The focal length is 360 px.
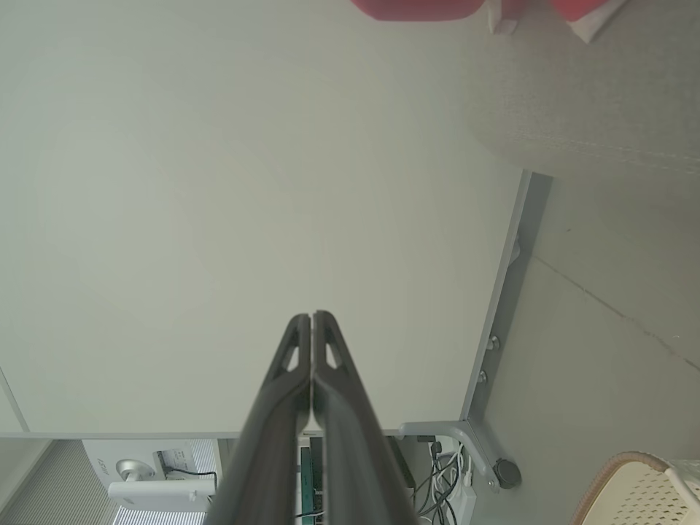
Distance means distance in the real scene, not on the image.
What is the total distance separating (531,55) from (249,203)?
508mm

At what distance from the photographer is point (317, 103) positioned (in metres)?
0.614

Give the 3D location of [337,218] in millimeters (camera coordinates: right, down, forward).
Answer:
(-27, -83, 697)

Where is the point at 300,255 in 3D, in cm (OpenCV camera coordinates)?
(-10.0, -1.2, 71.2)

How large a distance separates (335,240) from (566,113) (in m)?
0.507

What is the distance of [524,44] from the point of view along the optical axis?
254 millimetres

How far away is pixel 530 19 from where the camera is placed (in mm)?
248

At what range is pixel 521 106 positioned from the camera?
10.31 inches

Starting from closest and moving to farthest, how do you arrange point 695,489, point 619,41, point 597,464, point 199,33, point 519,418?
point 619,41, point 695,489, point 199,33, point 597,464, point 519,418

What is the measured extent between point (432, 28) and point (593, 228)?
1.358 feet

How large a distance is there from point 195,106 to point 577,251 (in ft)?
2.275

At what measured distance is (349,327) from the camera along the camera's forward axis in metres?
0.791

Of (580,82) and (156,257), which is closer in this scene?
(580,82)

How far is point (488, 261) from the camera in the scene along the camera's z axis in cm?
79.3

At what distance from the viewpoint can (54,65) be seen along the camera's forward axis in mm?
511

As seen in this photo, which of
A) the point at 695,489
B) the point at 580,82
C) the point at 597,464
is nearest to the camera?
the point at 580,82

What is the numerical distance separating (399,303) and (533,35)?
597mm

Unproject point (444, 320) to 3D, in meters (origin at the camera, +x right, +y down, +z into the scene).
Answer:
(0.205, 0.130, 0.831)

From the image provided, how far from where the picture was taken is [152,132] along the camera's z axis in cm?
57.8

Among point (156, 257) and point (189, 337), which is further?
point (189, 337)

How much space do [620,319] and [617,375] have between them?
0.275 feet

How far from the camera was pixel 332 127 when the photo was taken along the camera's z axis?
634 mm

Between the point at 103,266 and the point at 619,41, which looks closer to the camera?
the point at 619,41
